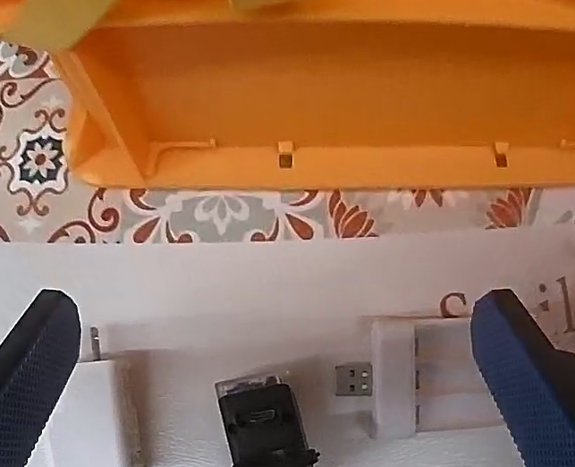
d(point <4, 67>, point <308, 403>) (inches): 9.4
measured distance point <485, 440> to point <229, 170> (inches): 6.1
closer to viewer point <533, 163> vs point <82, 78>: point <82, 78>
